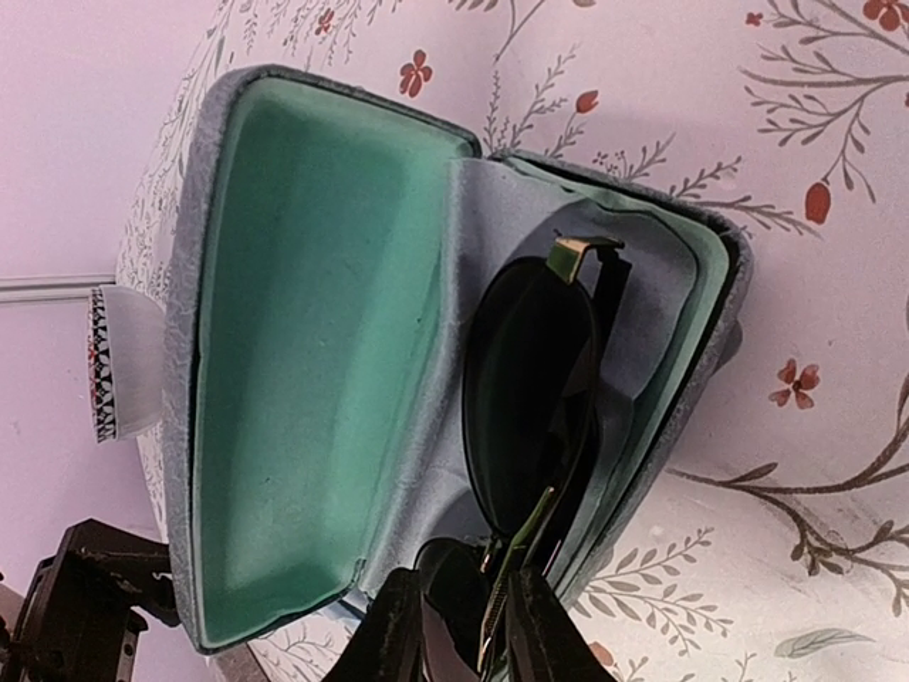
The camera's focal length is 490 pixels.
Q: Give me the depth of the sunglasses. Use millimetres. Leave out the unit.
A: 88
